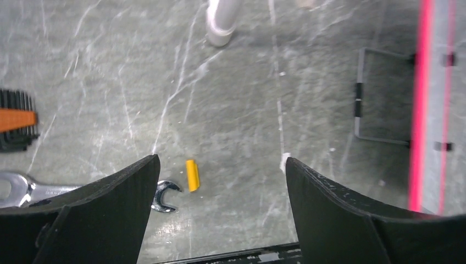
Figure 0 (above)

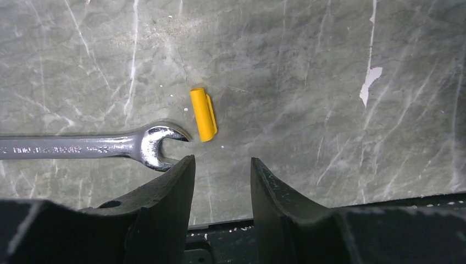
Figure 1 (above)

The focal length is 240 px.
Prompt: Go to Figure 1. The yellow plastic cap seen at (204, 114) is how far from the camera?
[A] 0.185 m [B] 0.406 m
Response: A

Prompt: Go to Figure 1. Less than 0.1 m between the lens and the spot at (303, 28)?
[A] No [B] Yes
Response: A

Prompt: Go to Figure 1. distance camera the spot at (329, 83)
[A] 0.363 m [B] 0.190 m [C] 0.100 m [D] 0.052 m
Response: B

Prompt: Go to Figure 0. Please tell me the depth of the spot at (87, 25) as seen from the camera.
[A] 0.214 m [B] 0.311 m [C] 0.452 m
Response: B

